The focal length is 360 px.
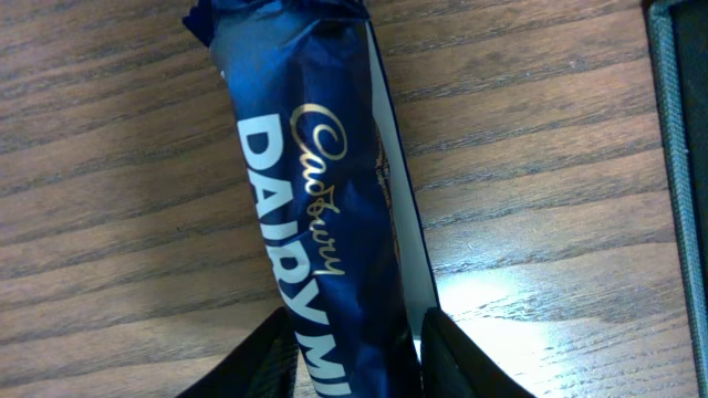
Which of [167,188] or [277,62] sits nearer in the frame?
[277,62]

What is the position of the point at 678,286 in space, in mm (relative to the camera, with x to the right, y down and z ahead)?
(89, 24, 99)

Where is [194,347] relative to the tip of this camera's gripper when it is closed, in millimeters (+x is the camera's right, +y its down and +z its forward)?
(-45, 8, 6)

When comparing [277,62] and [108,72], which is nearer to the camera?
[277,62]

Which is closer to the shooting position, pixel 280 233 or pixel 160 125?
pixel 280 233

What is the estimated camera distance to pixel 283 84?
61 mm

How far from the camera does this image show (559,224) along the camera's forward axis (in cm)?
9.4

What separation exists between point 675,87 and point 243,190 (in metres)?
0.109

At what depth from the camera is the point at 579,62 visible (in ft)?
0.279

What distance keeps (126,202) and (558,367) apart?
0.420 feet

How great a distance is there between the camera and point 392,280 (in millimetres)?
73

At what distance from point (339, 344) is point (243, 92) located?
1.95 inches

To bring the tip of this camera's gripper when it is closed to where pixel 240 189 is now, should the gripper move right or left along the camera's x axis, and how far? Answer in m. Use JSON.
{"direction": "left", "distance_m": 0.029}

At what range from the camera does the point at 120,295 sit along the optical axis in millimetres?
97

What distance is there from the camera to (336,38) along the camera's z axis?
0.063 meters

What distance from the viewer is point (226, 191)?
0.299ft

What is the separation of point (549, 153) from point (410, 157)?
0.114 feet

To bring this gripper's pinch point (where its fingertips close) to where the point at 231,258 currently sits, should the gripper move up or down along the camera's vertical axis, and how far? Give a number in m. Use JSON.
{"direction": "up", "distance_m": 0.018}

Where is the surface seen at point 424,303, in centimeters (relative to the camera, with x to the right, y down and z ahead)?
(1.7, 2.7, 9.3)

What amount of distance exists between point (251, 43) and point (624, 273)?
0.109 m

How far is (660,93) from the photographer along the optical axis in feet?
0.283

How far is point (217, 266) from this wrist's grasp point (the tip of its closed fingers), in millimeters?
40

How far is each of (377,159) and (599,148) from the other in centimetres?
6.0

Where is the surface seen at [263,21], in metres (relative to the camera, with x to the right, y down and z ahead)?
(-0.016, -0.031, 0.062)

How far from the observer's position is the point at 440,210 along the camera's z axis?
0.305 ft
